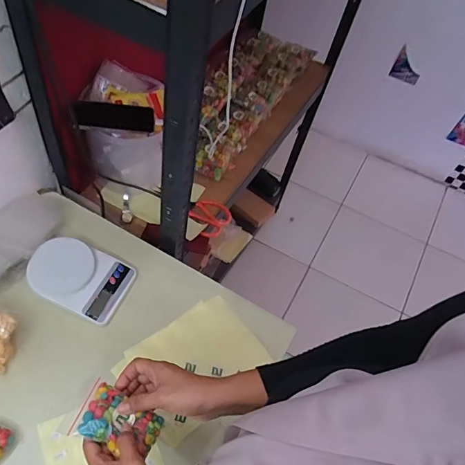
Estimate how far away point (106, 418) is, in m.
0.49
